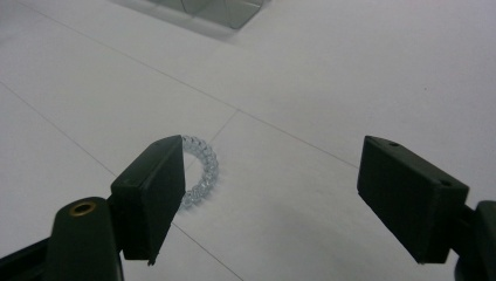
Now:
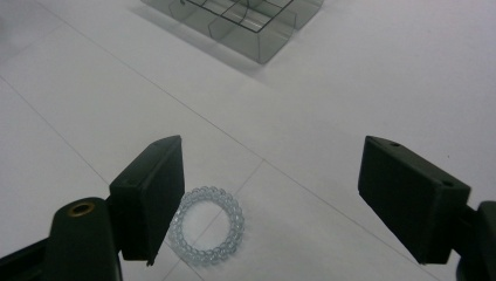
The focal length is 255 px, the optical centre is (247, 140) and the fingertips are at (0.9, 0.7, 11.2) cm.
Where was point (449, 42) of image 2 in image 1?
out of view
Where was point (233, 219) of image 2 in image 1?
[208, 169]
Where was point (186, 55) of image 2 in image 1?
[162, 31]
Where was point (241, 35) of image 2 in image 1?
[215, 7]
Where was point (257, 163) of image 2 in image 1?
[232, 113]
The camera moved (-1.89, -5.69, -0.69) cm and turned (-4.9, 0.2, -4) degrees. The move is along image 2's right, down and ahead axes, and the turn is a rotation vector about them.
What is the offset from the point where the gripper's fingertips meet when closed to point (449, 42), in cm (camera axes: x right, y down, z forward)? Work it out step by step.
Same point in image 1: out of view, so can't triangulate
Depth ≈ 24.8 cm
Right of the camera ≈ 19.9 cm
Down from the camera ≈ -9.6 cm
Offset = (right, down, depth) - fingertips = (19.9, -9.6, 24.8) - (0.9, 0.7, 11.2) = (19.0, -10.3, 13.6) cm
Would the fingertips close on that exact spot? no
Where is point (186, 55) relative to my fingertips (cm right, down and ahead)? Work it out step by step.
Same point in image 1: (162, 31)
Lens distortion: small
Corrected for the turn = (162, 31) rotated by (4.9, -0.2, 4) degrees = (166, -2)
Parallax in y = -2 - 55 = -57 px
Pixels from centre = -2 - 140 = -142 px
Depth = (focal length × move down - pixels from centre × move ahead) / parallax = (255 × (-5.69) - (-142) × (-0.69)) / (-57) = (-1450.95 - 97.98) / (-57) = -1548.93 / (-57) = 27.2 cm
Right of the camera = (x - centre x) × depth / focal length = (186 - 247) × 27.2 / 255 = -6.5 cm
Down from the camera = (y - centre y) × depth / focal length = (55 - 140) × 27.2 / 255 = -9.1 cm
Offset = (right, down, depth) - fingertips = (-6.5, -9.1, 27.2) - (0.9, 0.7, 11.2) = (-7.4, -9.8, 16.0) cm
Would the fingertips close on that exact spot? no
